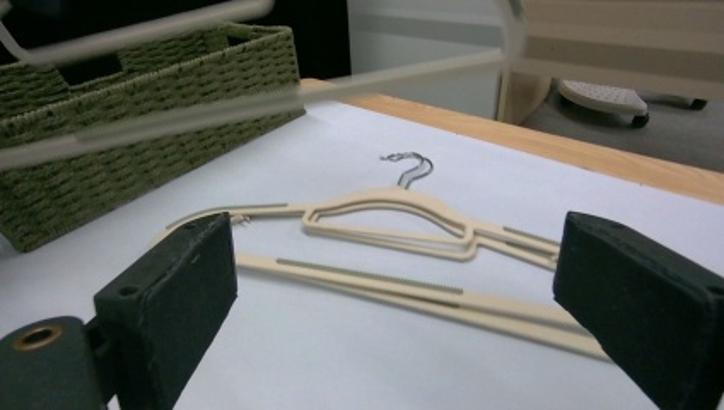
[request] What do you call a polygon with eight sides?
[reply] An octagon
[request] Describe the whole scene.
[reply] A white surface with a wooden edge holds beige clothes hangers, and a green woven basket stands at the left. Two dark gripper fingers reach in from the bottom corners, and a blurry pale frame crosses the top of the view. Beyond the table there is a grey floor with part of something on casters.
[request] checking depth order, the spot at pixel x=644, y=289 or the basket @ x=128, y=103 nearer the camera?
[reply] the spot at pixel x=644, y=289
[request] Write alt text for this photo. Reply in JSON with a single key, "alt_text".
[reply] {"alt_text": "Beige clothes hangers on a white surface beside a green woven basket, seen between two dark gripper fingers"}
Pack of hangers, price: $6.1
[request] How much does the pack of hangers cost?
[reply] The pack of hangers costs $6.1.
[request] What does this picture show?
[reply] It shows beige clothes hangers with metal hooks lying on a white tabletop, with a green woven basket behind them and black gripper fingers in front.
